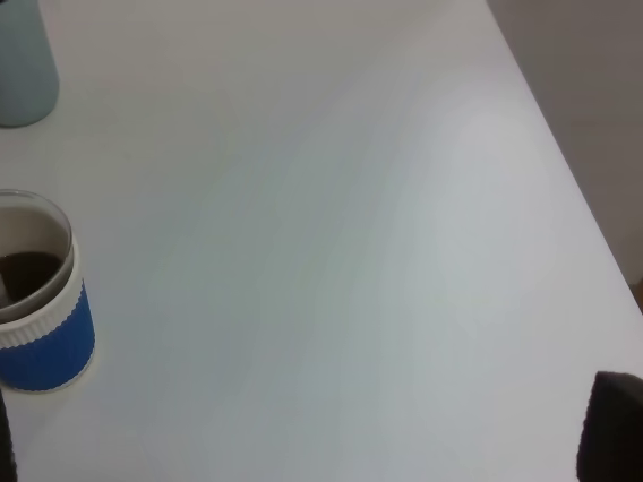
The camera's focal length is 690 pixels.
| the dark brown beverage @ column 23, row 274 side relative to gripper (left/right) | left |
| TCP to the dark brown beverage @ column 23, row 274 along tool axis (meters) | 0.215 |
